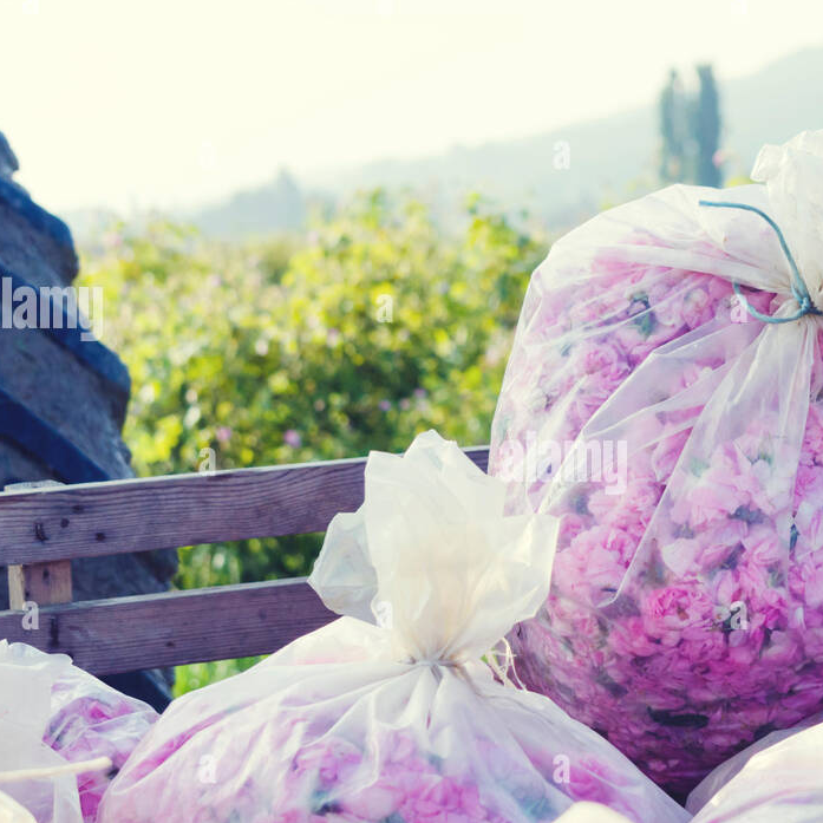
distance from the blue-green string at (792, 265) to the large plastic bag of roses at (763, 451) is roughly 0.23 m
Along the camera's viewing axis, pixel (654, 378) is 2.69 m out.
From the viewpoint of this photo, the blue-green string is 2.66 m away.
The z-distance from the camera to the large plastic bag of roses at (763, 451) is 2.61 m.
Relative to the camera, pixel (665, 279) is deeper than pixel (527, 802) by 0.36 m.
The camera sees pixel (172, 783) at a depth of 2.43 m.
